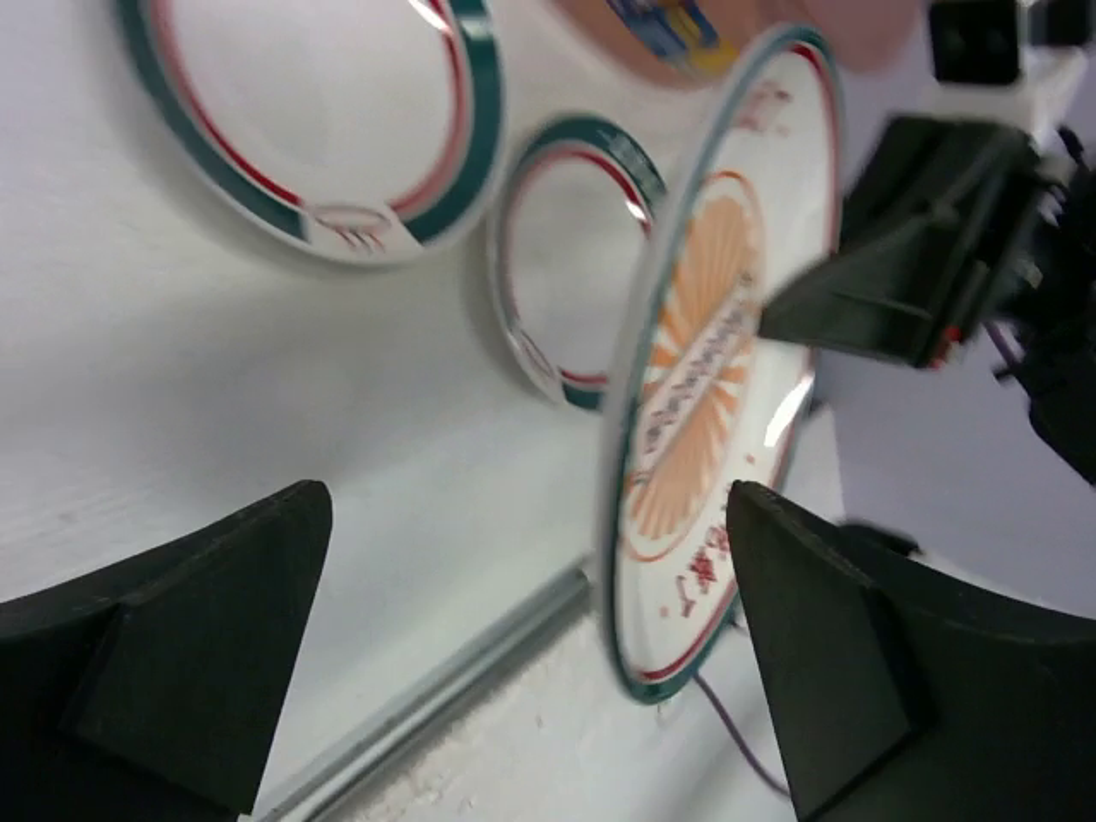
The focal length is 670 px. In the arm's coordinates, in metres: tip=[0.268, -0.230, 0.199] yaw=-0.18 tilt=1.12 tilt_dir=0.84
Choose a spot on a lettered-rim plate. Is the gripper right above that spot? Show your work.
Lettered-rim plate: pixel (379, 230)
Going straight down, the gripper lands at: (199, 458)
Offset right in the picture ~ 0.081 m
Offset up in the picture ~ 0.110 m
Picture right, in the arm's axes = (cos(yaw), sin(yaw)) = (cos(-0.18), sin(-0.18)) = (0.984, -0.179)
Picture up, in the arm's axes = (-sin(yaw), cos(yaw)) = (0.179, 0.984)
Move = offset right * picture right + offset up * picture up = 0.081 * (0.984, -0.179) + 0.110 * (0.179, 0.984) = (0.099, 0.094) m
Goal = tip + move = (0.268, -0.230) + (0.099, 0.094) = (0.367, -0.136) m
Length of the move = sqrt(0.099**2 + 0.094**2) = 0.137 m
Lined up (within 0.02 m)? 0.137 >= 0.02, so no
